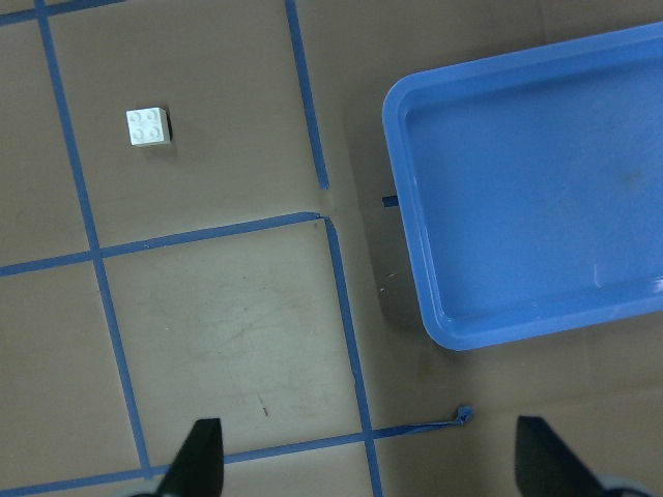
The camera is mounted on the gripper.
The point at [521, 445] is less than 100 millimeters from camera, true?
No
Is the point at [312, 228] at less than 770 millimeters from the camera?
Yes
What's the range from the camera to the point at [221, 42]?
The distance between the lens and the point at [221, 42] is 433 millimeters.
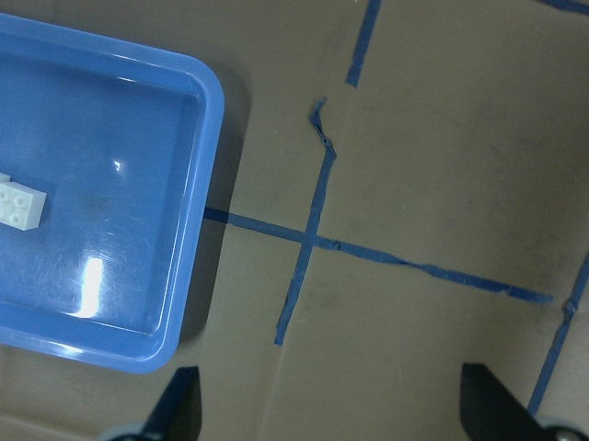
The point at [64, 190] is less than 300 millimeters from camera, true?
No
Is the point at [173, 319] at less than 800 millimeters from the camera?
Yes
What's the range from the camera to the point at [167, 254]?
The distance between the lens and the point at [167, 254] is 377 millimeters.
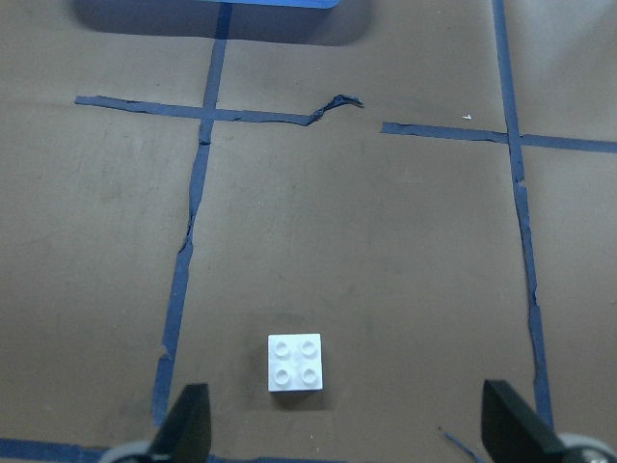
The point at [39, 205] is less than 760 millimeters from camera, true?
Yes
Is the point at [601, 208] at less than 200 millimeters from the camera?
No
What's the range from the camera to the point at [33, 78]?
The distance between the lens and the point at [33, 78] is 348 millimeters.
